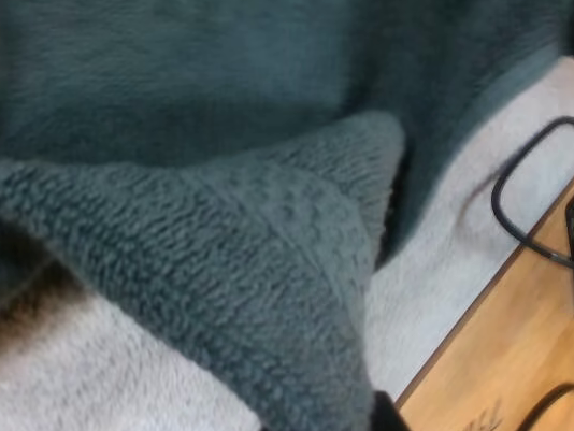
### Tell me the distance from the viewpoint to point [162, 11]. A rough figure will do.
About 17 cm

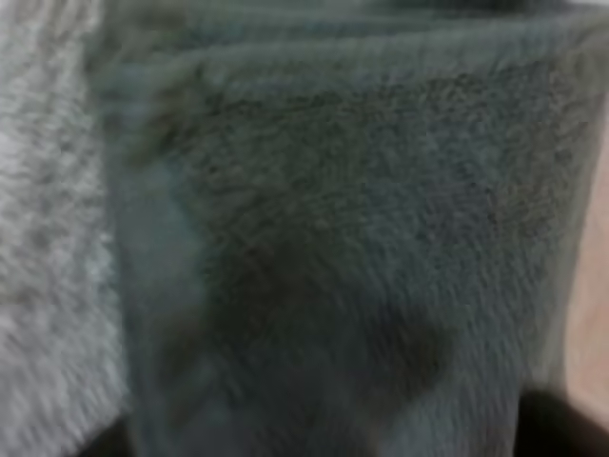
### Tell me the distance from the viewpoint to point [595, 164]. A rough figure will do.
About 27 cm

